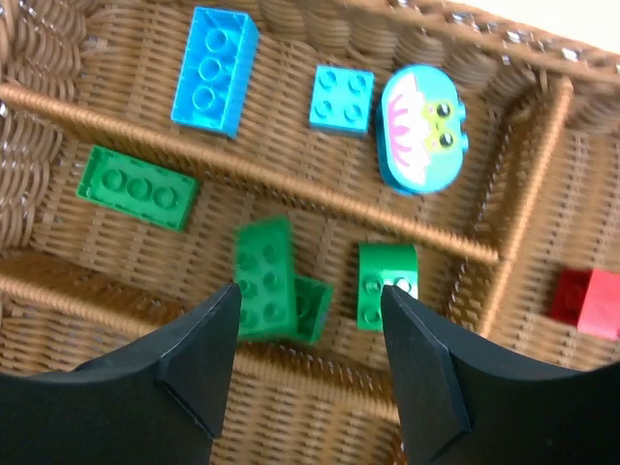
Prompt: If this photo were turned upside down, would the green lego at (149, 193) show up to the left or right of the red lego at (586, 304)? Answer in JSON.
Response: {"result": "right"}

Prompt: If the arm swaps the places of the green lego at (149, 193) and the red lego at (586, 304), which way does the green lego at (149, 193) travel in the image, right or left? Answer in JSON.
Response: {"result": "right"}

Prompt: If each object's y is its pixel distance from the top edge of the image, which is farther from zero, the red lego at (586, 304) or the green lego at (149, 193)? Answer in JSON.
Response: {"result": "the red lego"}

